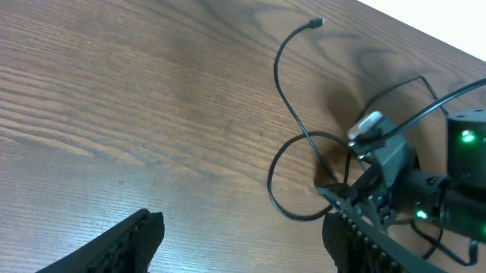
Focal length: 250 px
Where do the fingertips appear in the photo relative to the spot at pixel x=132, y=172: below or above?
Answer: below
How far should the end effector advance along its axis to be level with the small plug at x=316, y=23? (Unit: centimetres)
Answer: 37.8
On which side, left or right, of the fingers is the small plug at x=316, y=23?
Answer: right
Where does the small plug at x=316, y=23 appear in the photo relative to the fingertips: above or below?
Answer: above
